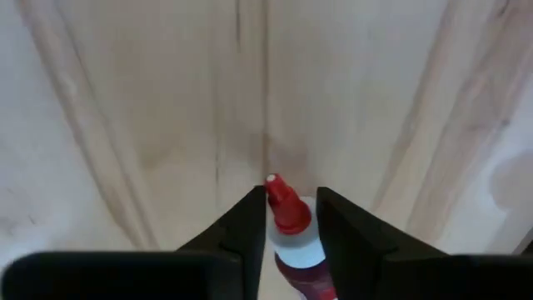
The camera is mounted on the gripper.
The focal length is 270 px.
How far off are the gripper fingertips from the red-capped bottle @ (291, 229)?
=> About 0.012 m.
